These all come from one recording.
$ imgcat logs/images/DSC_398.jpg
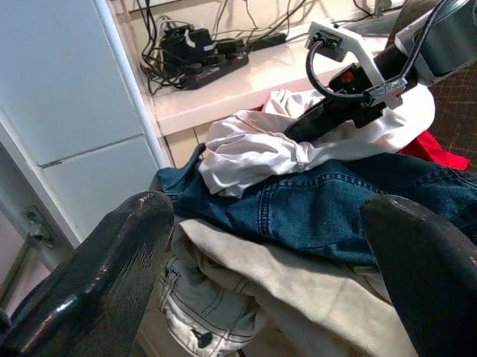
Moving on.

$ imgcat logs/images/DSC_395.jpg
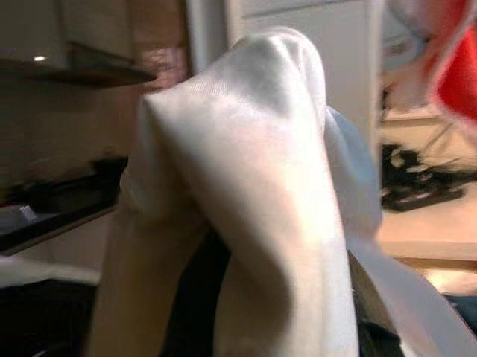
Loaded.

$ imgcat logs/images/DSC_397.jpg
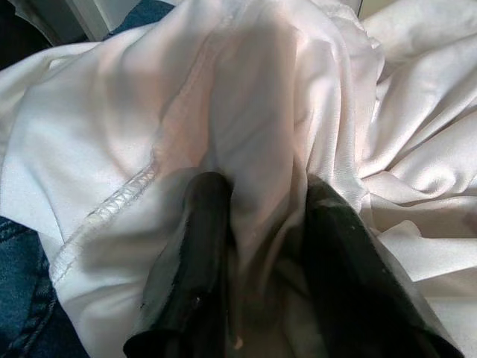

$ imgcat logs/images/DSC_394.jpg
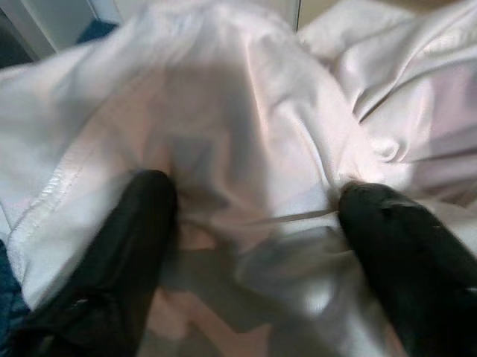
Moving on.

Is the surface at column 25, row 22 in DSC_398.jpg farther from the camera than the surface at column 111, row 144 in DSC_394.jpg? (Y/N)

Y

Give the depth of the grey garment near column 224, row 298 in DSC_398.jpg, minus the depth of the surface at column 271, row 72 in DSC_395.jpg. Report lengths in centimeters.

23.9 cm

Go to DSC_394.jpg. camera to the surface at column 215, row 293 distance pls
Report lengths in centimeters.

8.3 cm

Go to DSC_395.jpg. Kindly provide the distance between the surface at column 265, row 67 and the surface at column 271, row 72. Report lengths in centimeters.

0.2 cm

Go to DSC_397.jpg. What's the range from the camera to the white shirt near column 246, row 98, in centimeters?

9.3 cm

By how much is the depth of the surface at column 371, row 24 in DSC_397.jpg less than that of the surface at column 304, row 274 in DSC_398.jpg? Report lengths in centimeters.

7.4 cm

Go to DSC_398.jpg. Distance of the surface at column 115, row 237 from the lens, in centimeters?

6.7 cm

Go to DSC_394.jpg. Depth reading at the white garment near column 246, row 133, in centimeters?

9.5 cm

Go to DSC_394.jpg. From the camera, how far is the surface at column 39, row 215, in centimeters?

8.9 cm

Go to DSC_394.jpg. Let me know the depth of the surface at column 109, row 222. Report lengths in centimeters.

7.3 cm

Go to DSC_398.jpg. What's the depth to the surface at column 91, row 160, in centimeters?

34.5 cm

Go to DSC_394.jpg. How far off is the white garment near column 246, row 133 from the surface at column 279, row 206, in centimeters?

2.5 cm

